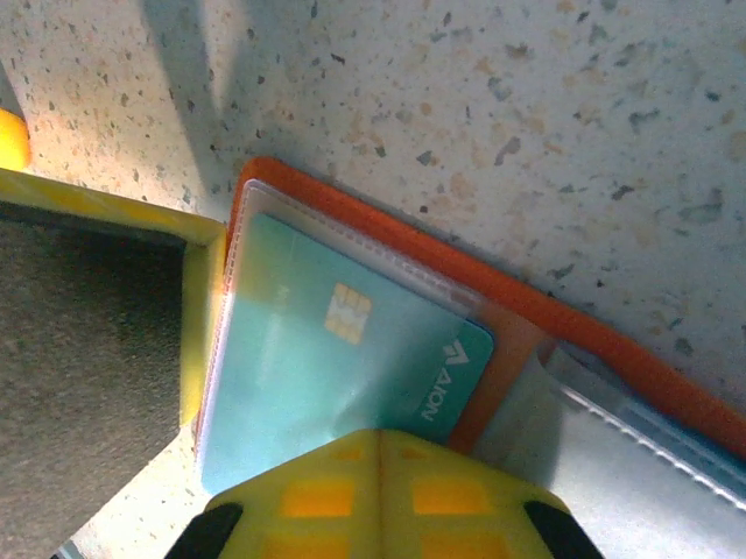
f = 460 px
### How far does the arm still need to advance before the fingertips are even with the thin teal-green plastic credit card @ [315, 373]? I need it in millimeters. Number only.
9

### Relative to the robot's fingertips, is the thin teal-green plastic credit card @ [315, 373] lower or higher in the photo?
higher

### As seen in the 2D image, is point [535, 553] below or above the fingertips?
below

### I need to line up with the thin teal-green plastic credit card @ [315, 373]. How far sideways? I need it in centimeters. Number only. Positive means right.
-1.4

